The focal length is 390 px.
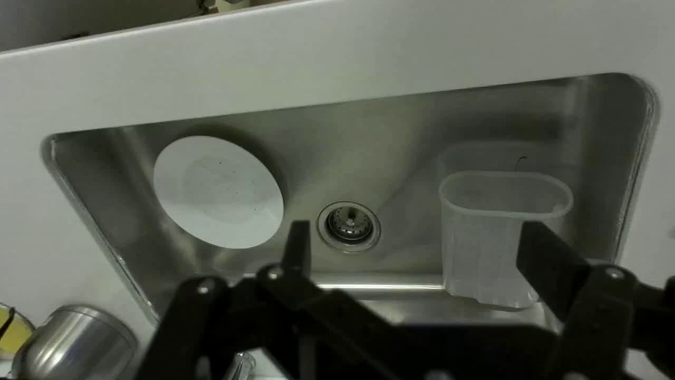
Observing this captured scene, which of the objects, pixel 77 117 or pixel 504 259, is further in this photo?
pixel 504 259

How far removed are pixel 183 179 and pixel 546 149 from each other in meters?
0.581

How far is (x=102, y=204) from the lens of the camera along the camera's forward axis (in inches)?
25.22

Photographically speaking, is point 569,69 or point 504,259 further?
point 504,259

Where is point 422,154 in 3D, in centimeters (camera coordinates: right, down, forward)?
(12.2, -5.6, 58.0)

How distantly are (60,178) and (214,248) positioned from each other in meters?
0.316

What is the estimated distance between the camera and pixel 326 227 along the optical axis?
702 mm

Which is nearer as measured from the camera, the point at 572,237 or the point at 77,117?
the point at 77,117

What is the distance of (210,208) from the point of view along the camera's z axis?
713 mm

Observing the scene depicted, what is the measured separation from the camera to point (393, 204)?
64.6 cm

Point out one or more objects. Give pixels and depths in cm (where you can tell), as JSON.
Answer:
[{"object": "drain", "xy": [349, 224], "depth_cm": 69.1}, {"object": "sink", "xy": [358, 148], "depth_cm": 59.3}, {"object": "see-through container", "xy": [475, 253]}, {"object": "bowl", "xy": [219, 193], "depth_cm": 68.8}]

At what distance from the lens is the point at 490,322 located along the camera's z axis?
645 mm

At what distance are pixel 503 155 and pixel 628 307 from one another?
501 mm

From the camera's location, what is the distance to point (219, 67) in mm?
394

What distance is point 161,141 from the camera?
2.137 feet

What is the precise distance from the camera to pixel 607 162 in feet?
1.537

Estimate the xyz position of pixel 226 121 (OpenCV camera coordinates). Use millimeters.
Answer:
(-179, -109, 606)
